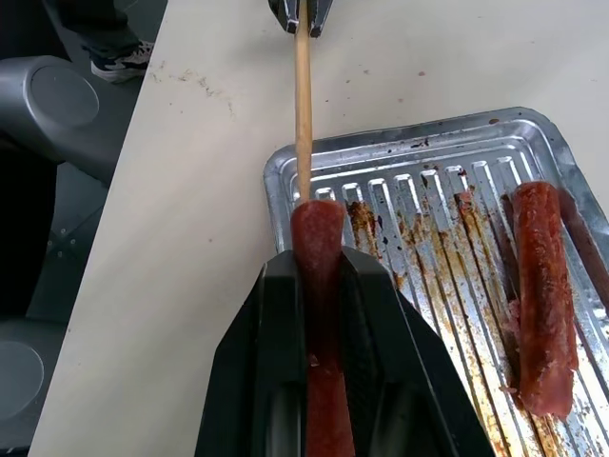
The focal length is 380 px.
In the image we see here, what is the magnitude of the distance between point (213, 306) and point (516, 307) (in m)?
0.133

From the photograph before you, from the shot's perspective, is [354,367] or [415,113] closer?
[354,367]

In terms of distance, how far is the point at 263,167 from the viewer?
188mm

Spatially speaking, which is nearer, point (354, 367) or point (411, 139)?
point (354, 367)

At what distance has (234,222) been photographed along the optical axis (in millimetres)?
179

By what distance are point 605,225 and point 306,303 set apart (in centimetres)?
15.9

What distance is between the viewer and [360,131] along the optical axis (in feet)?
0.599

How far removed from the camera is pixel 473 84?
0.200 m

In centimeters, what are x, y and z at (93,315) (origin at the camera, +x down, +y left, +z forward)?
(3.8, 8.8, 15.9)

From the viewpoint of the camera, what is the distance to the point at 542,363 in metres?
0.142

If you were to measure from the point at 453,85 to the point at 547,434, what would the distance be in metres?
0.169

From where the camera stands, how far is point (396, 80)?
20.3 cm

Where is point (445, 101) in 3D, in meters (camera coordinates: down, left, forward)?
(-0.067, -0.078, 0.198)

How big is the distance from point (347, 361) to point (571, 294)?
12.8cm

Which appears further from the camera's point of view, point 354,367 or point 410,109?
point 410,109

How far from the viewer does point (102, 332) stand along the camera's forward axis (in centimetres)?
15.7

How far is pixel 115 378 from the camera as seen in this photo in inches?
5.96
